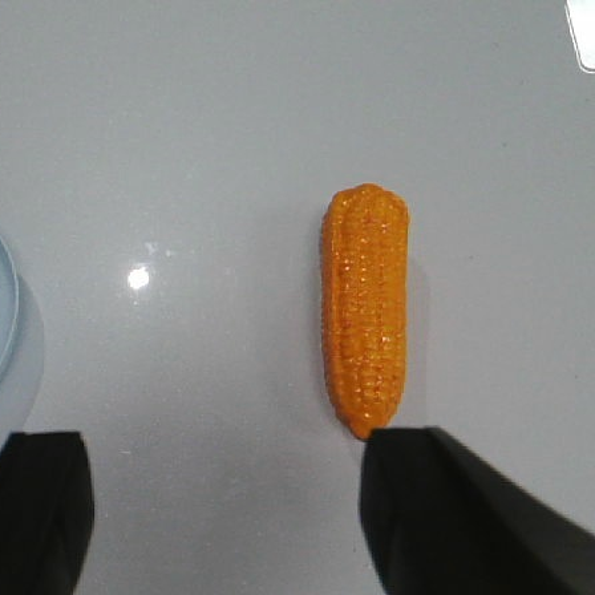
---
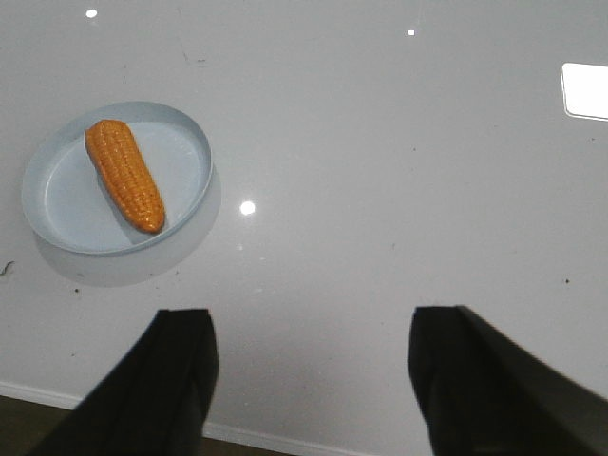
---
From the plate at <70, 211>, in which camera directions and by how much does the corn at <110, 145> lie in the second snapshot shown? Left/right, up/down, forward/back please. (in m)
0.043 meters to the right, 0.063 meters up, 0.011 meters back
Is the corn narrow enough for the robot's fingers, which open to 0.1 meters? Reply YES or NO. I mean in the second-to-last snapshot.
YES
